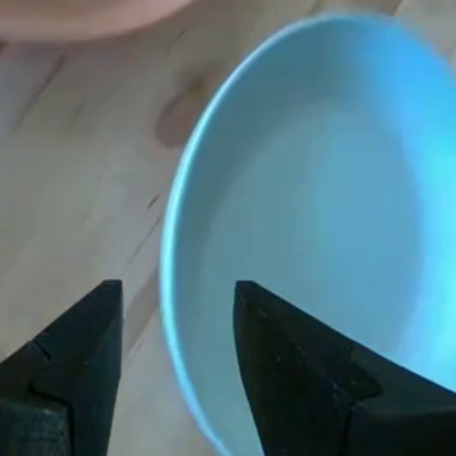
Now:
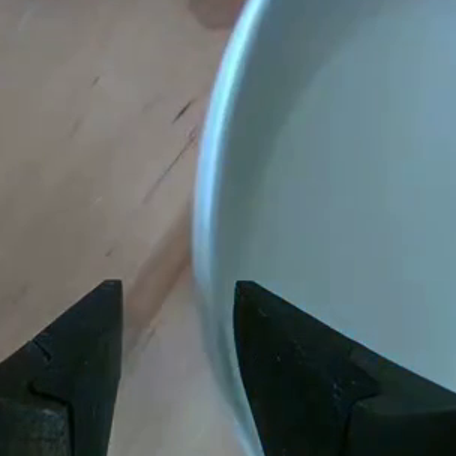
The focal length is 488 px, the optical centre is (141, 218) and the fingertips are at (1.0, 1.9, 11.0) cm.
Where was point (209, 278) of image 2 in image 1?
[171, 319]
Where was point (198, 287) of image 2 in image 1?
[163, 327]
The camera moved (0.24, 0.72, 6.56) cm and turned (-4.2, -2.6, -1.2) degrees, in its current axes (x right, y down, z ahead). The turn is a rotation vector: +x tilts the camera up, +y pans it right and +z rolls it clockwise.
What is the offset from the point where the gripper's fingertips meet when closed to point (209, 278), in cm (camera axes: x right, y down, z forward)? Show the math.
Same point in image 1: (171, 319)
Lens distortion: small
Without the rotation = (171, 319) rotated by (4.2, 2.6, 1.2) degrees = (191, 283)
Shift in x = 191 - 209 = -18 px
Pixels from centre = 191 - 141 = 50 px
Depth = (focal length * move right - pixels from centre * move ahead) / shift = (488 * 0.24 - 50 * 6.56) / (-18) = (117.12 - 328) / (-18) = -210.88 / (-18) = 11.7 cm
Right of the camera = (x - centre x) * depth / focal length = (209 - 141) * 11.7 / 488 = 1.6 cm
Down from the camera = (y - centre y) * depth / focal length = (278 - 218) * 11.7 / 488 = 1.4 cm
Offset = (right, down, depth) - fingertips = (1.6, 1.4, 11.7) - (1.0, 1.9, 11.0) = (0.6, -0.5, 0.7) cm
Would the fingertips close on that exact spot? maybe
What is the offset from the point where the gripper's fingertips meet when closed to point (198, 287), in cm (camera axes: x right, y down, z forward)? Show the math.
Same point in image 1: (163, 327)
Lens distortion: small
Without the rotation = (163, 327) rotated by (4.2, 2.6, 1.2) degrees = (183, 291)
Shift in x = 183 - 198 = -15 px
Pixels from centre = 183 - 141 = 42 px
Depth = (focal length * move right - pixels from centre * move ahead) / shift = (488 * 0.24 - 42 * 6.56) / (-15) = (117.12 - 275.52) / (-15) = -158.4 / (-15) = 10.6 cm
Right of the camera = (x - centre x) * depth / focal length = (198 - 141) * 10.6 / 488 = 1.2 cm
Down from the camera = (y - centre y) * depth / focal length = (287 - 218) * 10.6 / 488 = 1.5 cm
Offset = (right, down, depth) - fingertips = (1.2, 1.5, 10.6) - (1.0, 1.9, 11.0) = (0.2, -0.4, -0.4) cm
Would the fingertips close on that exact spot? yes
